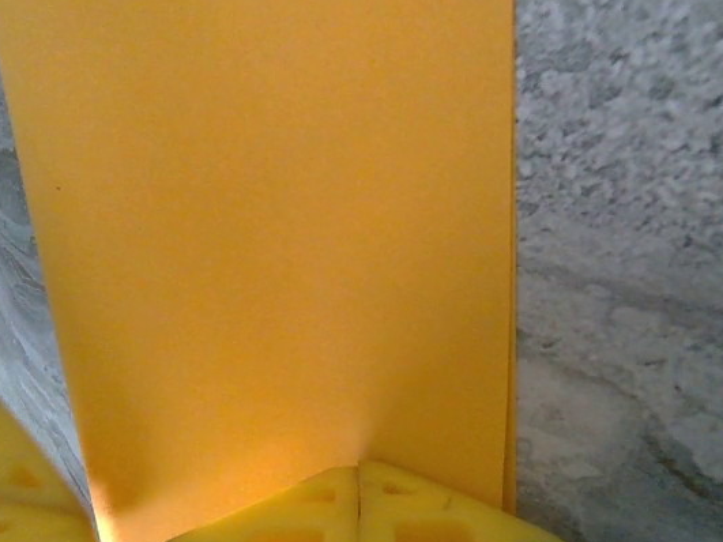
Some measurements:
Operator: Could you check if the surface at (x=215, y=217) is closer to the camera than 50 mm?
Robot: nope
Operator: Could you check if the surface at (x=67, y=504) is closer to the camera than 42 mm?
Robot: nope
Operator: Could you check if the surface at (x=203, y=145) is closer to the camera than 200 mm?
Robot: yep
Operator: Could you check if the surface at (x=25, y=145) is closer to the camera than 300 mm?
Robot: yep
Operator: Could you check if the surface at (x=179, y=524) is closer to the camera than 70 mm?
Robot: nope
